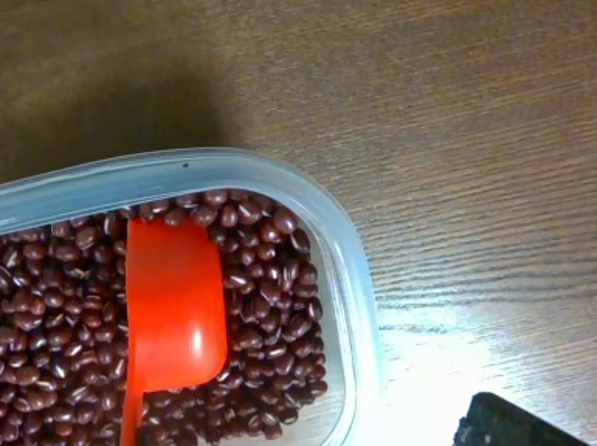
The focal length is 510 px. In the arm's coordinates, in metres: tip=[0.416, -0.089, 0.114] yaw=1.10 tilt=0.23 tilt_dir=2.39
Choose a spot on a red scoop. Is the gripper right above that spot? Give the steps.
Red scoop: pixel (175, 301)
Where the gripper would land: (214, 308)
Gap right in the picture ≈ -0.011 m
Gap up in the picture ≈ 0.004 m
Picture right, in the arm's axes = (cos(yaw), sin(yaw)) = (cos(1.10), sin(1.10)) = (0.454, 0.891)
Picture up, in the arm's axes = (-sin(yaw), cos(yaw)) = (-0.891, 0.454)
Move = gap right * picture right + gap up * picture up = -0.011 * (0.454, 0.891) + 0.004 * (-0.891, 0.454) = (-0.009, -0.008) m
Goal = tip + move = (0.416, -0.089) + (-0.009, -0.008) = (0.407, -0.097) m
Length of the move = sqrt((-0.009)^2 + (-0.008)^2) = 0.012 m
Lined up (within 0.02 m)? 0.012 < 0.02, so yes
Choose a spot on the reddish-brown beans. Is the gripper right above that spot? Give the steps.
Reddish-brown beans: pixel (13, 324)
Where the gripper would land: (214, 308)
Gap right in the picture ≈ -0.065 m
Gap up in the picture ≈ -0.011 m
Picture right, in the arm's axes = (cos(yaw), sin(yaw)) = (cos(1.10), sin(1.10)) = (0.454, 0.891)
Picture up, in the arm's axes = (-sin(yaw), cos(yaw)) = (-0.891, 0.454)
Move = gap right * picture right + gap up * picture up = -0.065 * (0.454, 0.891) + (-0.011) * (-0.891, 0.454) = (-0.020, -0.063) m
Goal = tip + move = (0.416, -0.089) + (-0.020, -0.063) = (0.396, -0.152) m
Length of the move = sqrt((-0.020)^2 + (-0.063)^2) = 0.066 m
Lined up (within 0.02 m)? 0.066 >= 0.02, so no
